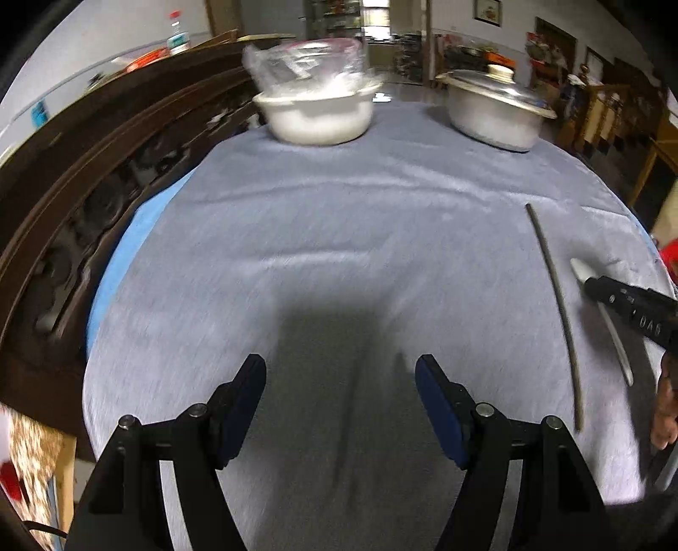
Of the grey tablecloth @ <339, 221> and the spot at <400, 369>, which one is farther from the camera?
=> The grey tablecloth @ <339, 221>.
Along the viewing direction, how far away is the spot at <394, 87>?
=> 285.6 centimetres.
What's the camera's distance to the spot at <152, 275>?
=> 20.6 centimetres.
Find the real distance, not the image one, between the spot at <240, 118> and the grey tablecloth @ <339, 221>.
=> 47.7 centimetres.
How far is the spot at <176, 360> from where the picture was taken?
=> 15.8 centimetres.
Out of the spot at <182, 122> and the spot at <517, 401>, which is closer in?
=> The spot at <517, 401>.
